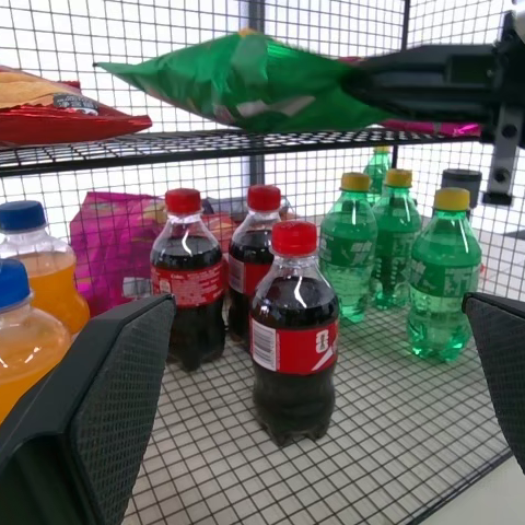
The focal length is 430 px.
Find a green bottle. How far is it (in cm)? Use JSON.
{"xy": [445, 265], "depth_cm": 36.0}
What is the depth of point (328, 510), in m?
0.25
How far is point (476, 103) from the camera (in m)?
0.18
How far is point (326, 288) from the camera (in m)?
0.28
